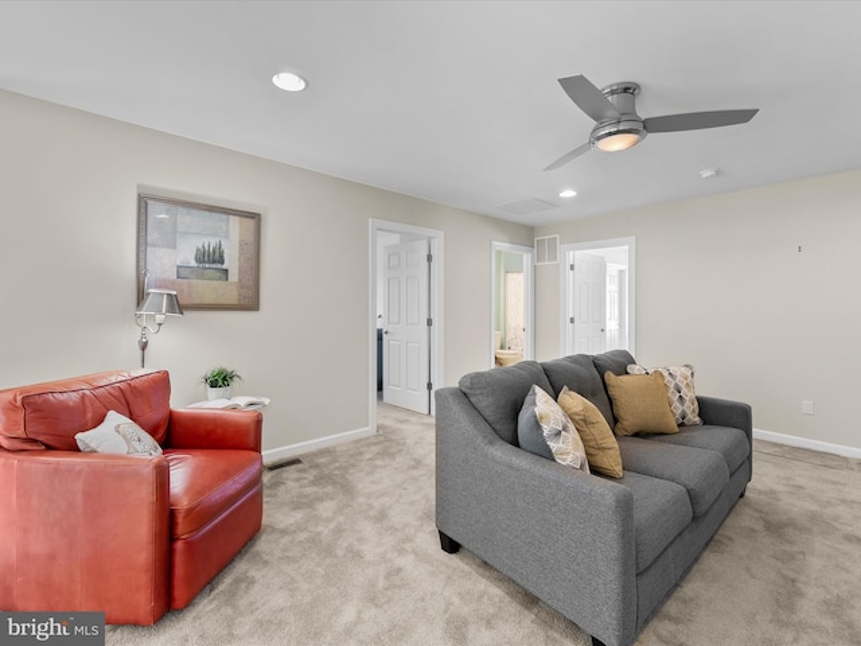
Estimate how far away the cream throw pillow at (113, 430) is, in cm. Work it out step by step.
Edge pixels: (74, 438), (158, 442)
Actual size ≈ 36.0 cm
Apparent size = √((158 - 74)² + (442 - 438)²) = 84 px
Focal length ≈ 410 px
Depth = focal length × actual size / apparent size = 410 × 36.0 / 84 = 175.7 cm
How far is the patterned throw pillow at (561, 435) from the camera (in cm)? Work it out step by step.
Edge pixels: (541, 389), (576, 469)
Actual size ≈ 35.7 cm
Apparent size = √((576 - 541)² + (469 - 389)²) = 87 px
Depth = focal length × actual size / apparent size = 410 × 35.7 / 87 = 168.2 cm
